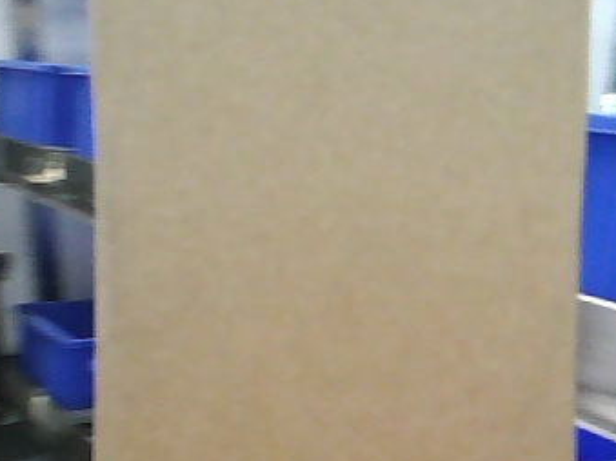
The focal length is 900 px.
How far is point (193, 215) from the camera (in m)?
0.085
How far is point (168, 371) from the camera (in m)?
0.085
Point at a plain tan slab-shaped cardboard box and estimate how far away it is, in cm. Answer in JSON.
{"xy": [342, 160], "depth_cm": 8.4}
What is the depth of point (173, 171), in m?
0.085
